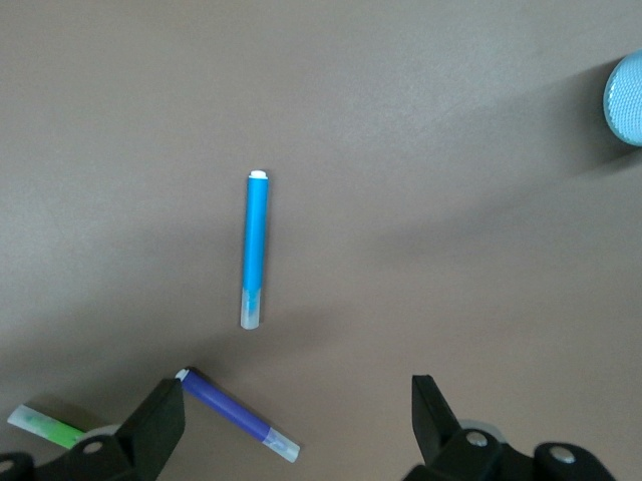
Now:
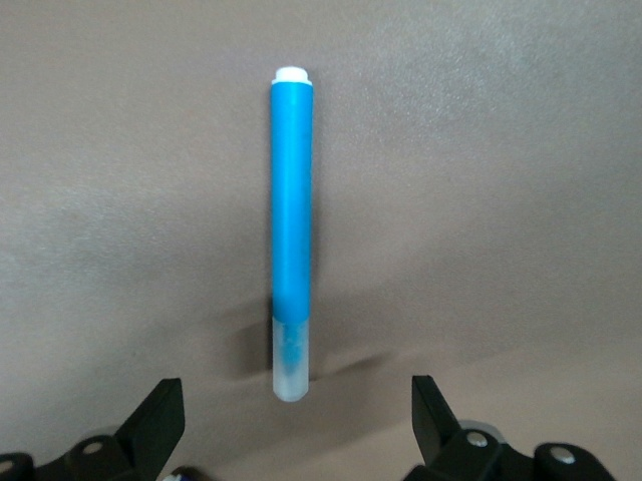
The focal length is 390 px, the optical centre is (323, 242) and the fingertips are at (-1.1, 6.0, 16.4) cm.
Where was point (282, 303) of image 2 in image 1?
[247, 279]
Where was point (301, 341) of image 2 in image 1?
[256, 299]
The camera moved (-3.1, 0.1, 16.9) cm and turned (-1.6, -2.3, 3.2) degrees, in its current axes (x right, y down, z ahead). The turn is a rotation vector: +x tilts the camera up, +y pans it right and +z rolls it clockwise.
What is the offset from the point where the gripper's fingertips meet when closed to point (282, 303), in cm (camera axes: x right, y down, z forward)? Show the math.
Same point in image 1: (247, 279)
Lens distortion: small
Corrected for the turn = (247, 279) rotated by (1.6, 2.3, -3.2) degrees = (265, 272)
Shift in y = 272 - 303 = -31 px
Pixels from centre = 272 - 242 = 30 px
Depth = (focal length × move down - pixels from centre × move ahead) / shift = (390 × 0.1 - 30 × 16.9) / (-31) = (39 - 507) / (-31) = -468 / (-31) = 15.1 cm
Right of the camera = (x - centre x) × depth / focal length = (282 - 323) × 15.1 / 390 = -1.6 cm
Down from the camera = (y - centre y) × depth / focal length = (303 - 242) × 15.1 / 390 = 2.4 cm
Offset = (right, down, depth) - fingertips = (-1.6, 2.4, 15.1) - (-1.1, 6.0, 16.4) = (-0.5, -3.6, -1.3) cm
Between the fingers? no
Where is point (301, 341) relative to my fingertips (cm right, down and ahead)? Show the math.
Same point in image 1: (256, 299)
Lens distortion: small
Corrected for the turn = (256, 299) rotated by (1.6, 2.3, -3.2) degrees = (275, 291)
Shift in y = 291 - 341 = -50 px
Pixels from centre = 291 - 242 = 49 px
Depth = (focal length × move down - pixels from centre × move ahead) / shift = (390 × 0.1 - 49 × 16.9) / (-50) = (39 - 828.1) / (-50) = -789.1 / (-50) = 15.8 cm
Right of the camera = (x - centre x) × depth / focal length = (301 - 323) × 15.8 / 390 = -0.9 cm
Down from the camera = (y - centre y) × depth / focal length = (341 - 242) × 15.8 / 390 = 4.0 cm
Offset = (right, down, depth) - fingertips = (-0.9, 4.0, 15.8) - (-1.1, 6.0, 16.4) = (0.2, -2.0, -0.6) cm
Between the fingers? no
